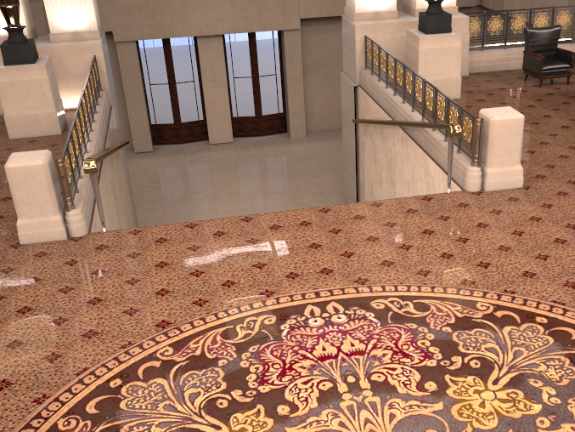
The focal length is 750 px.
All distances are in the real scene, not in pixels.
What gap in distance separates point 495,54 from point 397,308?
8.32 m

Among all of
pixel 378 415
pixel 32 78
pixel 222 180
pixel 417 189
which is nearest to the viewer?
pixel 378 415

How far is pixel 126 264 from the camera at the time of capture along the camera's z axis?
23.2 feet

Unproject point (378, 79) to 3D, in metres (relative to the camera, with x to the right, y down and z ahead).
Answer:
(1.42, -2.10, 11.85)

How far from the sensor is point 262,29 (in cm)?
1876

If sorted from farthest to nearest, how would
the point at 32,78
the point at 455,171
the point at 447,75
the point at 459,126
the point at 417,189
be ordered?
1. the point at 447,75
2. the point at 32,78
3. the point at 417,189
4. the point at 455,171
5. the point at 459,126

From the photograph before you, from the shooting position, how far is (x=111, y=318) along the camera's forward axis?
243 inches

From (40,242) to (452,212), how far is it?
4.17 metres

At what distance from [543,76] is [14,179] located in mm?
8260

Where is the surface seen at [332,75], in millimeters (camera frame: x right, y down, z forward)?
(1202, -3662, 20118)

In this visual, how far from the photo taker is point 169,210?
632 inches

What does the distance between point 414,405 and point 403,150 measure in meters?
6.02

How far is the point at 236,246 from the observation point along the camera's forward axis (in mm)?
7287

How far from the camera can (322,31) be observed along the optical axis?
19.7 meters

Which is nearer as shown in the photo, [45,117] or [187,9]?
[45,117]

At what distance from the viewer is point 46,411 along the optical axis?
5099 mm

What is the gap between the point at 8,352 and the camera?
19.0 ft

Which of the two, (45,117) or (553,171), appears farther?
(45,117)

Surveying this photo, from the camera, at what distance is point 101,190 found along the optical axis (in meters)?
9.20

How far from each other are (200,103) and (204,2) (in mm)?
2566

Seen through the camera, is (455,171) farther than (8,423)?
Yes

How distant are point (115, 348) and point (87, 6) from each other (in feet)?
25.1

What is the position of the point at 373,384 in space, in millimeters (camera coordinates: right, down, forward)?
(595, 1172, 5103)
